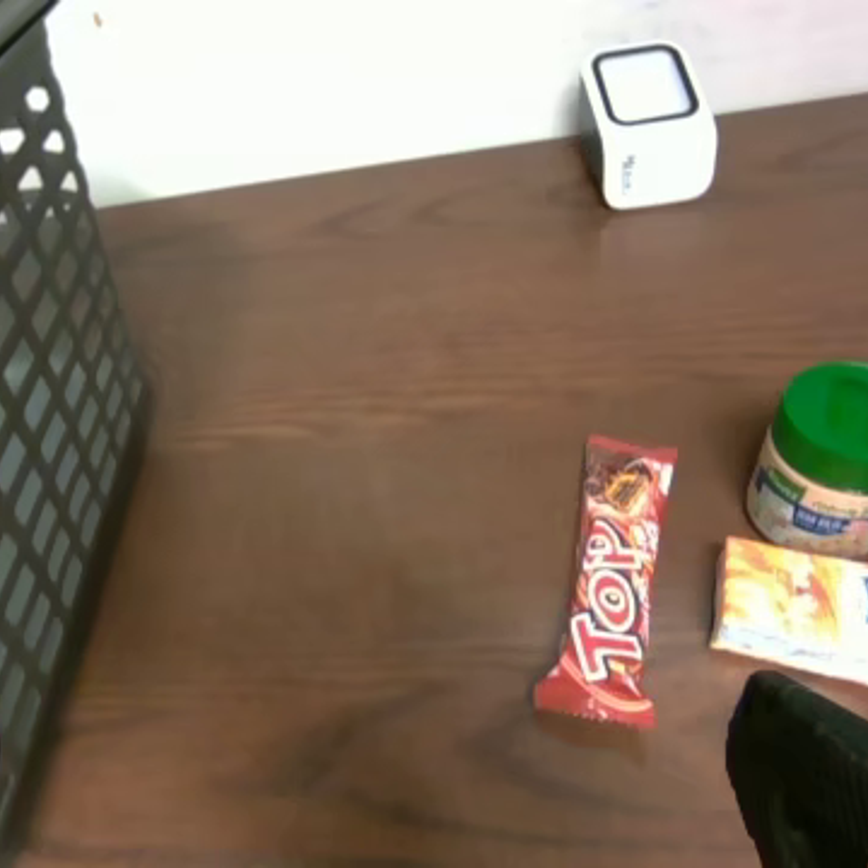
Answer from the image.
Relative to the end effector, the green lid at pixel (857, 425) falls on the right.
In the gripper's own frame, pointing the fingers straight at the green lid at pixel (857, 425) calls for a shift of 23.2 cm to the right and 8.2 cm down.
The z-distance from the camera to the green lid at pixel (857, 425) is 36.0 cm.
